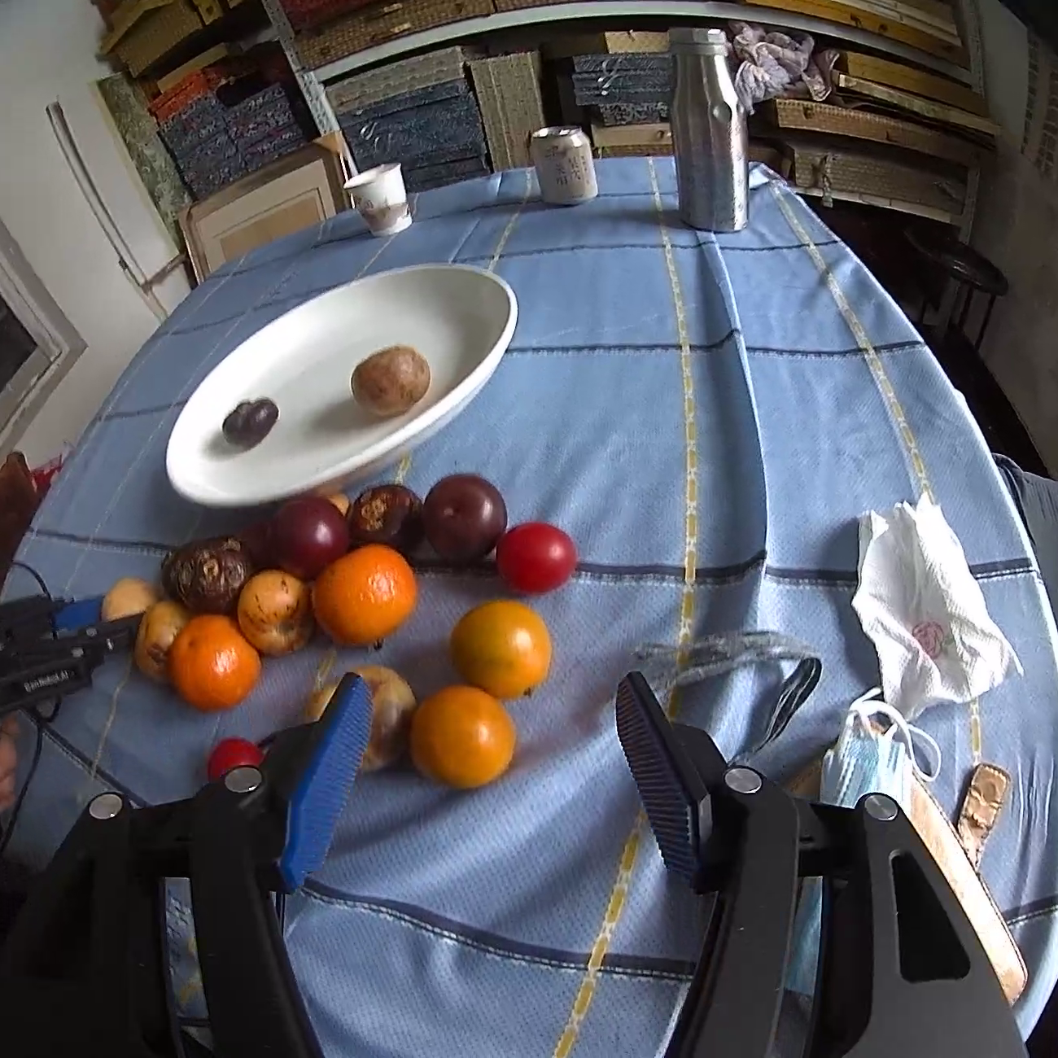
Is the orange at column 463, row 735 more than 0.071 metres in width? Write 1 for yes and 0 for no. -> 0
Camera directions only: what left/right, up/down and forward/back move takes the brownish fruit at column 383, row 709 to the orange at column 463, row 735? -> right: 0.031 metres; down: 0.003 metres; back: 0.016 metres
